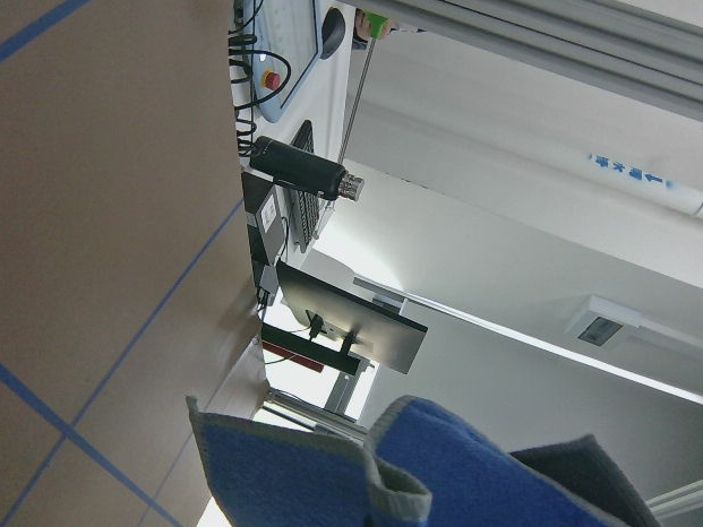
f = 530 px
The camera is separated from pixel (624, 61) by 44 centimeters.
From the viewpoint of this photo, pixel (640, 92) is 45 centimeters away.
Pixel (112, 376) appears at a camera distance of 61 centimeters.
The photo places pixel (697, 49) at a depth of 42 centimeters.
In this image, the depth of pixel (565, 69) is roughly 46 centimeters.
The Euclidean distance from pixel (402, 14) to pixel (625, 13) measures 18 centimeters.
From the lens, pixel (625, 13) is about 42 centimeters away.
